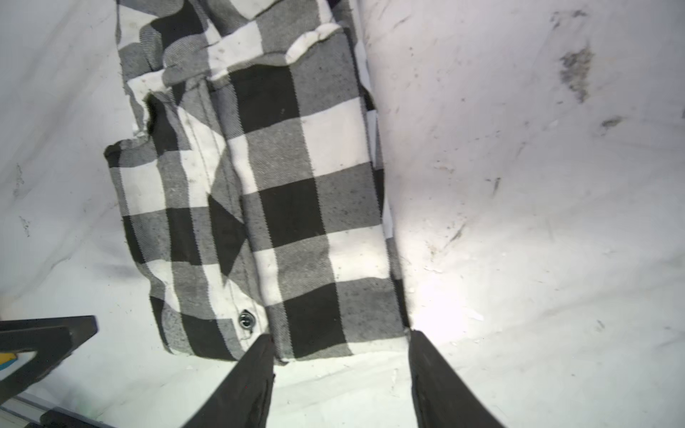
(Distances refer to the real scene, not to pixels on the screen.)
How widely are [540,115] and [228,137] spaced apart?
0.197 metres

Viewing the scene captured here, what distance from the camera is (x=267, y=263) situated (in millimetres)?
172

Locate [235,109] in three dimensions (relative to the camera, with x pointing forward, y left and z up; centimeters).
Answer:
(16.2, 7.0, 6.2)

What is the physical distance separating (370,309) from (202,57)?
198mm

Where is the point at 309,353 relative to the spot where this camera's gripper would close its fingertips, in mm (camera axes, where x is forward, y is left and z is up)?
(76, 20, -47)

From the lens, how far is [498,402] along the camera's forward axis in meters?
0.166

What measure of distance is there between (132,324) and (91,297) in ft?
0.227

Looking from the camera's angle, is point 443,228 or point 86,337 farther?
point 86,337

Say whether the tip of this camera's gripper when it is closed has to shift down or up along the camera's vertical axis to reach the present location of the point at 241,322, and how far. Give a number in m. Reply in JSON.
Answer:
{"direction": "down", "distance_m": 0.025}

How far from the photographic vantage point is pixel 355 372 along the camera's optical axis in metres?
0.196

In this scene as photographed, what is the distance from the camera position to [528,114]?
0.479 ft

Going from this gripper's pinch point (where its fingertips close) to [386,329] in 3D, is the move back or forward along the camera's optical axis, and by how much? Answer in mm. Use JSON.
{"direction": "forward", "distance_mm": 67}

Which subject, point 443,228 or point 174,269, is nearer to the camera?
point 443,228

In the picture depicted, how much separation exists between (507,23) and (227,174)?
19.7cm

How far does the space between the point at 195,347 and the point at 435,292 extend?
0.187 m

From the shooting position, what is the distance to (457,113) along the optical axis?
157 mm

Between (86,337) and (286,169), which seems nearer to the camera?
(286,169)

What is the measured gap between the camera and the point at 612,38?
5.18 inches

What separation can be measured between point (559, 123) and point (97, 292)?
1.510 feet

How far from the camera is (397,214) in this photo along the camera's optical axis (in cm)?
17.6

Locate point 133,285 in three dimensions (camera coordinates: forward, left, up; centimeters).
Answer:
(26.4, 22.6, -8.0)

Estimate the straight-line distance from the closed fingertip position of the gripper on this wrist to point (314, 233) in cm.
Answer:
8.4

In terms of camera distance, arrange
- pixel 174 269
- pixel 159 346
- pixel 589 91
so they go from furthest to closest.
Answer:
pixel 159 346, pixel 174 269, pixel 589 91

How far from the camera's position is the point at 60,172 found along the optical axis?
0.280 metres

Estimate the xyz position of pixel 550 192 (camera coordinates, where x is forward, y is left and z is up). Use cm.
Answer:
(14.7, -12.9, 0.9)

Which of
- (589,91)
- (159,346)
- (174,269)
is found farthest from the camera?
(159,346)

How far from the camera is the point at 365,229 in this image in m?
0.161
